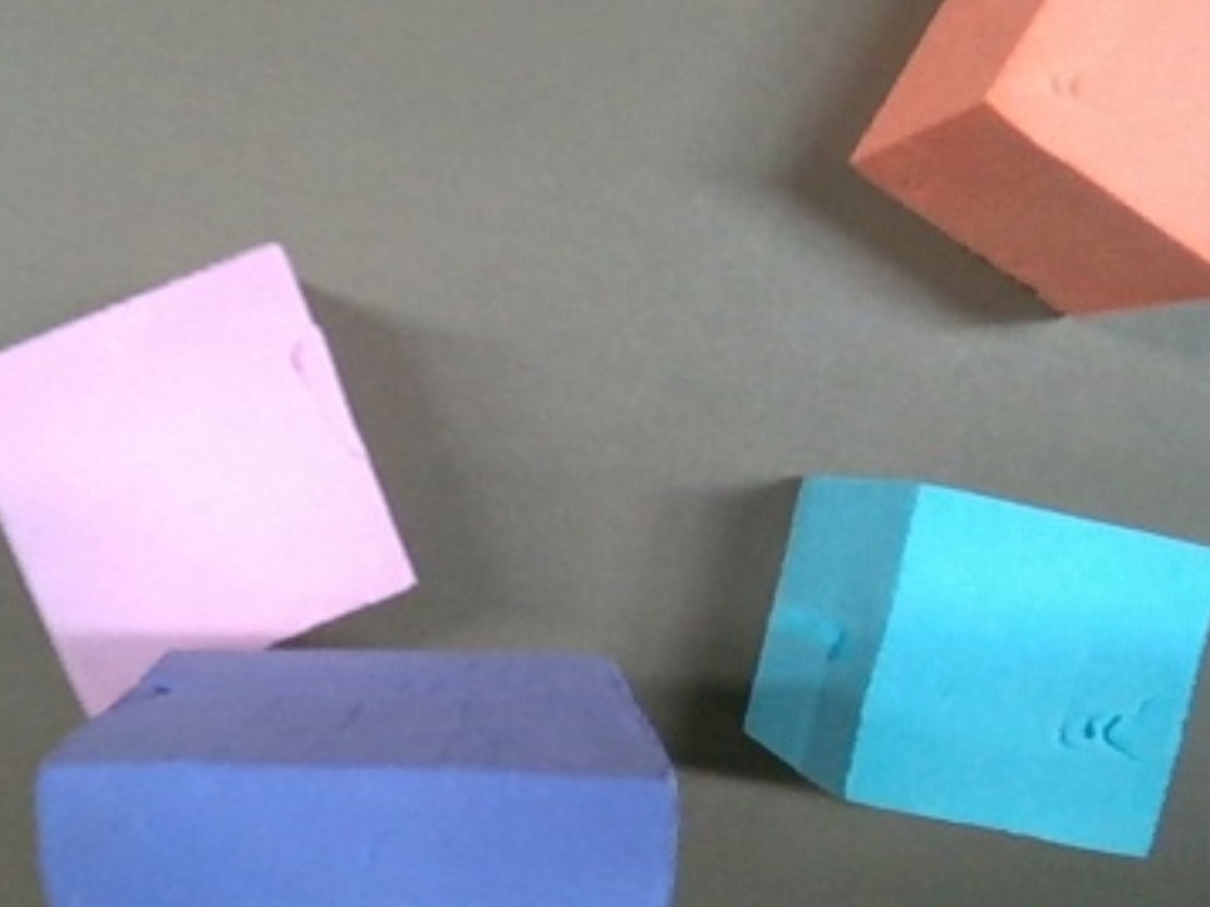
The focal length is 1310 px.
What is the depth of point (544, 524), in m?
0.281
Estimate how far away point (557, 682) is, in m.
0.163
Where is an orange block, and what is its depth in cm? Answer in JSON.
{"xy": [1140, 75], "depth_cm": 22.2}
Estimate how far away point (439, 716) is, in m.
0.139
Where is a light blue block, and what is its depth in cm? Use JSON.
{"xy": [975, 655], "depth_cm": 23.1}
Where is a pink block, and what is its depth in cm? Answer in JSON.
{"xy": [166, 453], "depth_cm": 21.5}
